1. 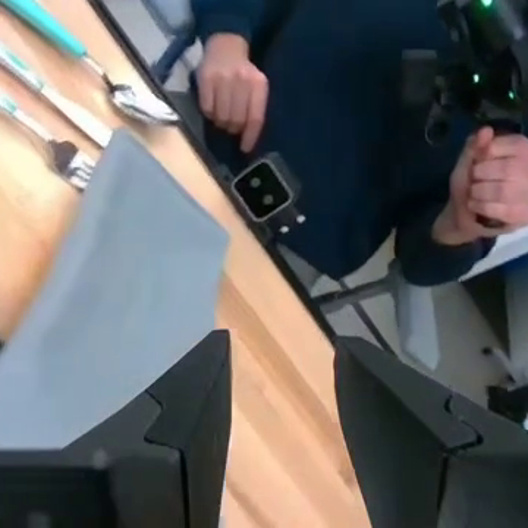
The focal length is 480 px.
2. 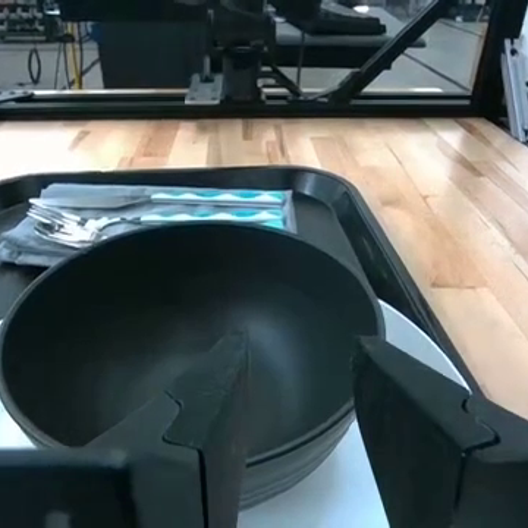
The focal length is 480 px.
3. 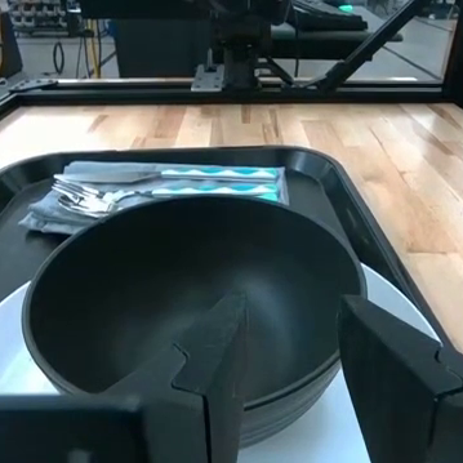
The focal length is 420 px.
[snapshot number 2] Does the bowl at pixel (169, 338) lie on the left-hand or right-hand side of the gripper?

left

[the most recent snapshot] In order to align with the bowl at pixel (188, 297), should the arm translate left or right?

left

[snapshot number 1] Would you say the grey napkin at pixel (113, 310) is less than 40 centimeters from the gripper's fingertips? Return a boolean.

true

